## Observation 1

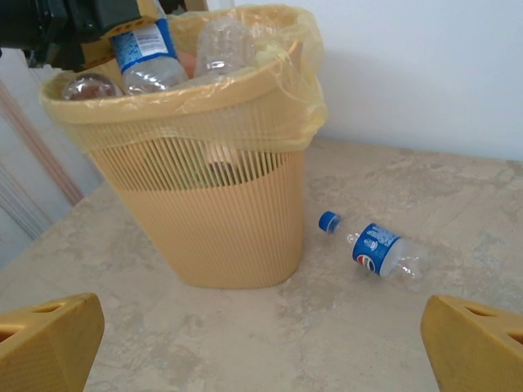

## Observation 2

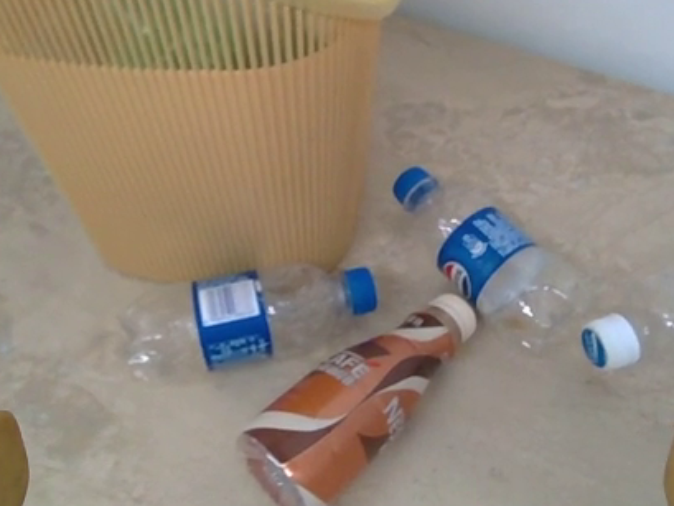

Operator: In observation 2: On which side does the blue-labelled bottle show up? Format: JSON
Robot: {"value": "right"}
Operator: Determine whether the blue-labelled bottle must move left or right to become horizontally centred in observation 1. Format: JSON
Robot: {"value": "left"}
